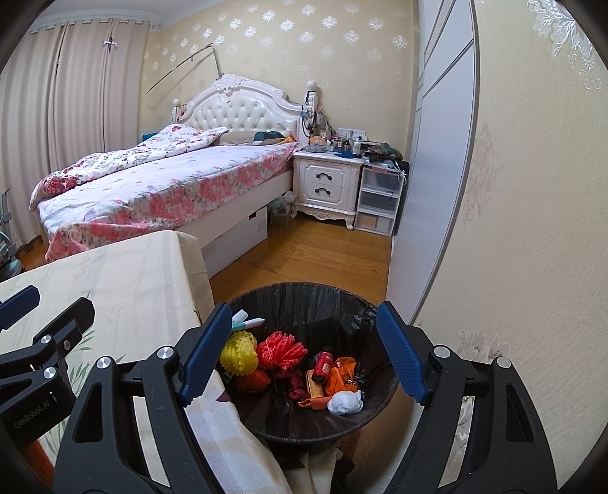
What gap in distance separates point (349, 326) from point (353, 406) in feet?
0.440

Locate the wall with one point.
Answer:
[513,228]

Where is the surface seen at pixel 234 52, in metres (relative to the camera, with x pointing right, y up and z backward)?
(-0.755, 2.076, -1.795)

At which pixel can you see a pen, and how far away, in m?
(249, 324), 0.335 m

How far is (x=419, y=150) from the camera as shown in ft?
3.148

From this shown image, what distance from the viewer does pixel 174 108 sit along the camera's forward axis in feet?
7.379

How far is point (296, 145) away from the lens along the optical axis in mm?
1789

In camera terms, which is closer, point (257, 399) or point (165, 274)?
point (257, 399)

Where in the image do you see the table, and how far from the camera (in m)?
(125, 274), 0.273 m

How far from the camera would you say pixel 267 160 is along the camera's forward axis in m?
1.409

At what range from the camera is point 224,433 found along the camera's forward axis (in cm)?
12.6

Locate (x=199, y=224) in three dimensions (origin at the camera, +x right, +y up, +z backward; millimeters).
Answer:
(-476, 97, -985)

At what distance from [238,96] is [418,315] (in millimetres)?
2431

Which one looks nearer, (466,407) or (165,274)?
(466,407)

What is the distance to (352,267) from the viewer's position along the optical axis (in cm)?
141.4

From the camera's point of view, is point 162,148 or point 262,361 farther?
point 162,148

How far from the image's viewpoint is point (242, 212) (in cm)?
131.4

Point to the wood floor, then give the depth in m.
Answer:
[323,251], 1.559 m

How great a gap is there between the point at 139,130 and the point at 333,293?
3453 mm

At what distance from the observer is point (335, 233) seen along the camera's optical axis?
178.7 centimetres

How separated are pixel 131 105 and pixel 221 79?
142.4 cm
